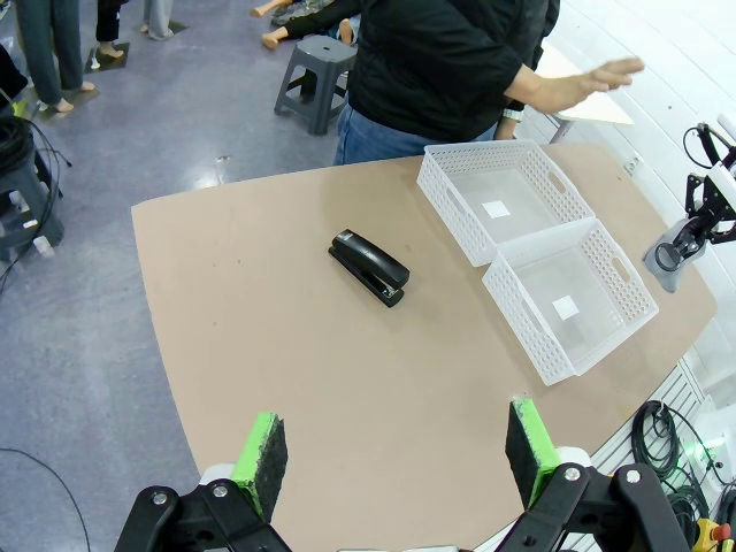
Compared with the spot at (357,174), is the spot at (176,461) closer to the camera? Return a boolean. False
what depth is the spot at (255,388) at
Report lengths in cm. About 45.5 centimetres
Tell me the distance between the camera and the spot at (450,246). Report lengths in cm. About 64.9 centimetres
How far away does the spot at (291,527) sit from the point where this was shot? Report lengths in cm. About 38.8 centimetres
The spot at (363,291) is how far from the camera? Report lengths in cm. About 56.1 centimetres
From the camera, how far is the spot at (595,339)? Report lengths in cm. About 63.7 centimetres
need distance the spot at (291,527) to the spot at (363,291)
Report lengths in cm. About 31.5 centimetres
